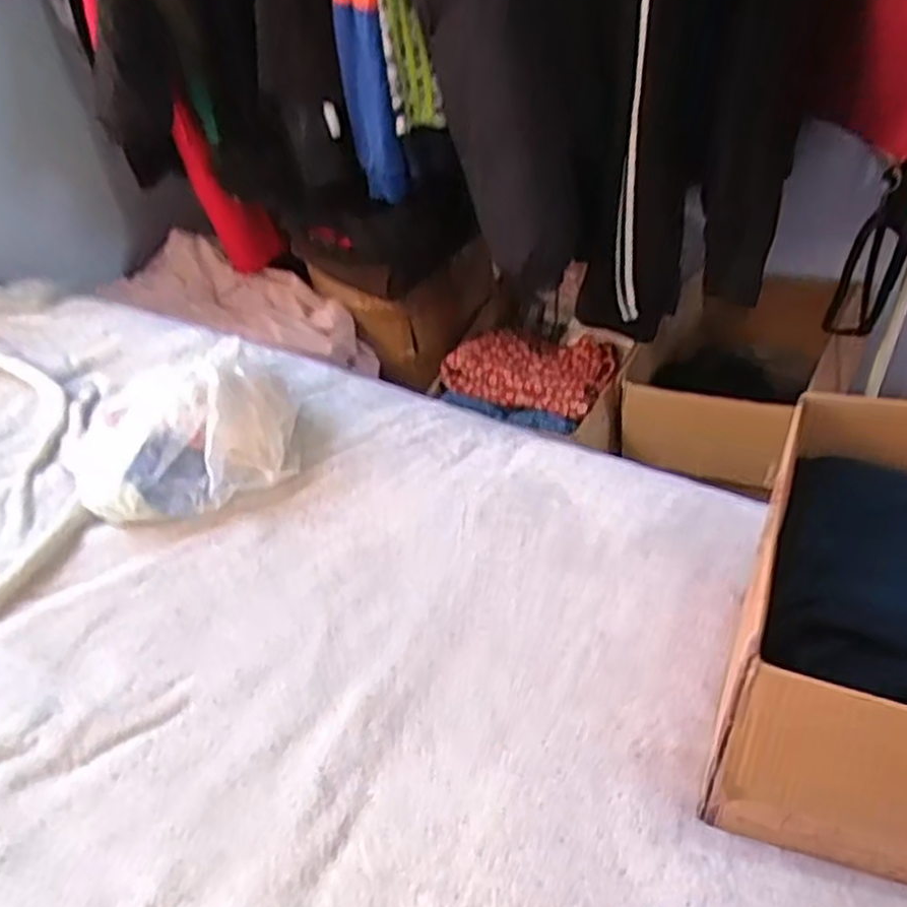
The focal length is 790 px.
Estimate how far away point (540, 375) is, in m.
1.429
